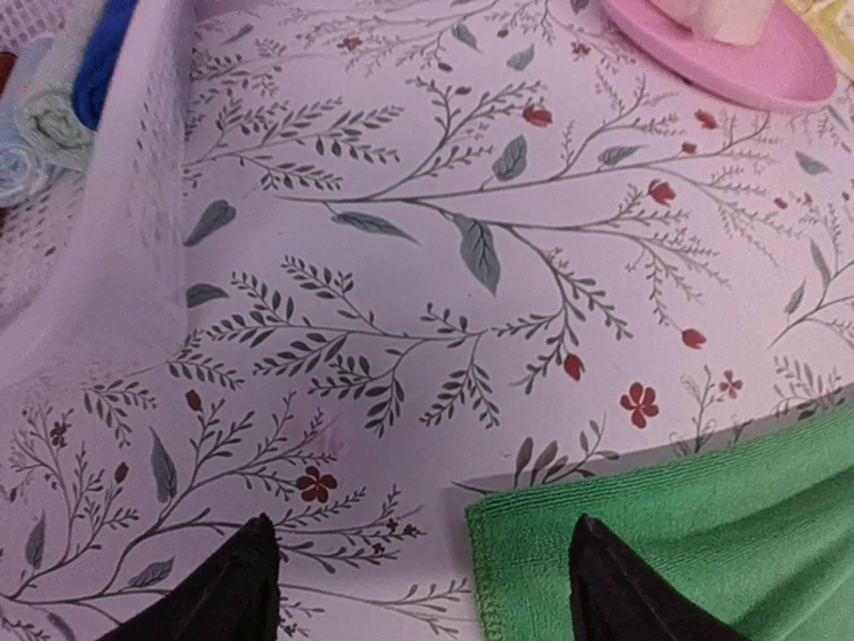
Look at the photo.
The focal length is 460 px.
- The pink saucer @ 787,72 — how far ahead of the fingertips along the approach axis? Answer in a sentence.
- Along the gripper's pointing direction, the pink saucer @ 787,72 lies ahead of the fingertips by 215 mm.
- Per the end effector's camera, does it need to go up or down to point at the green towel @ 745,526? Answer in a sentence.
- From the wrist cam's viewpoint, getting the tool on the green towel @ 745,526 means going down.
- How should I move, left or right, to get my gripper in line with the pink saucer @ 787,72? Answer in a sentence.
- Relative to the end effector, the pink saucer @ 787,72 falls on the right.
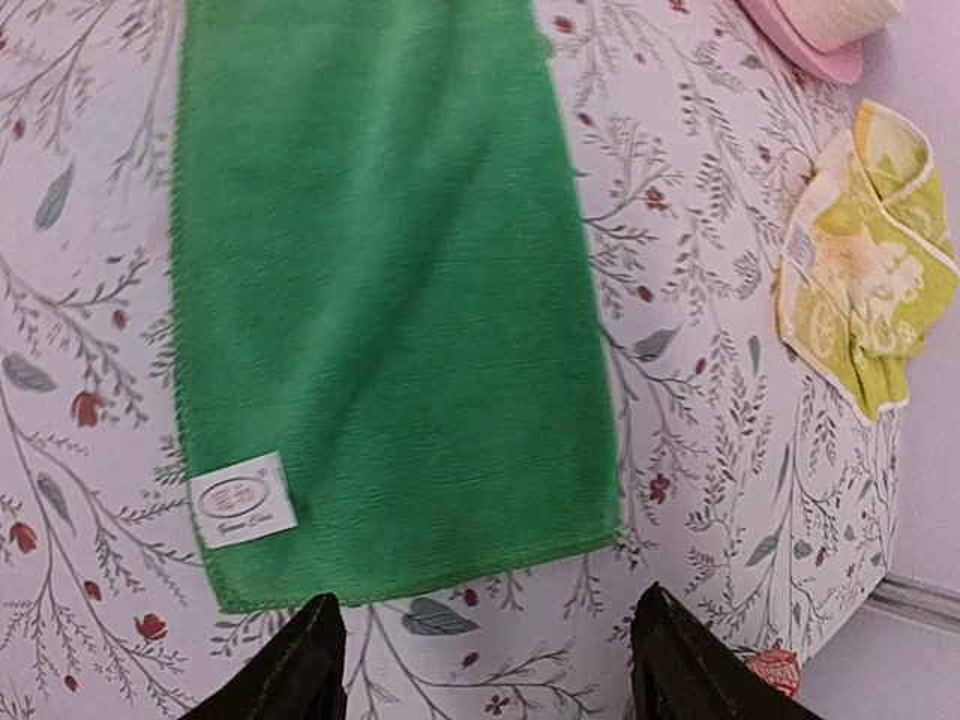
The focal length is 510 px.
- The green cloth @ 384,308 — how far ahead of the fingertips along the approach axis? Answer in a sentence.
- Along the gripper's pointing direction, the green cloth @ 384,308 lies ahead of the fingertips by 100 mm.
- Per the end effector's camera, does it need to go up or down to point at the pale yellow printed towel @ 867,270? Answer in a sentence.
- From the wrist cam's viewpoint, getting the tool on the pale yellow printed towel @ 867,270 means going up.
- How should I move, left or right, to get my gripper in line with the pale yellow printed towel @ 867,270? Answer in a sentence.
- Relative to the end effector, the pale yellow printed towel @ 867,270 falls on the right.
